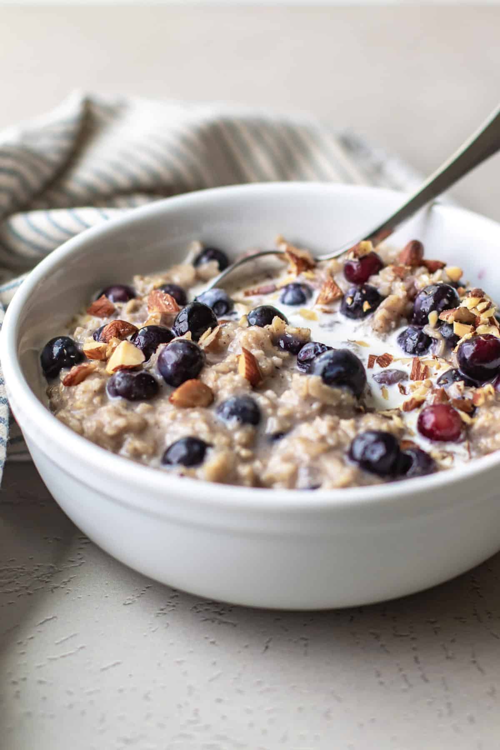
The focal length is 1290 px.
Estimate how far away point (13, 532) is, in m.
0.38
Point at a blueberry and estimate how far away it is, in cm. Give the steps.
Location: (340, 370)
Edges: (313, 359), (366, 380)
Apparent size = √((366 − 313)² + (380 − 359)²) = 57 px
Actual size ≈ 1.5 cm
Depth = focal length × actual size ÷ apparent size = 1290 × 1.5 ÷ 57 = 33.9 cm
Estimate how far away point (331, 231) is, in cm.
45.4
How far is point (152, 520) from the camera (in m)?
0.32
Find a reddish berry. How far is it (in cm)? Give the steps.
Location: (440, 422)
Edges: (418, 418), (461, 426)
Apparent size = √((461 − 418)² + (426 − 418)²) = 44 px
Actual size ≈ 1.2 cm
Depth = focal length × actual size ÷ apparent size = 1290 × 1.2 ÷ 44 = 35.2 cm
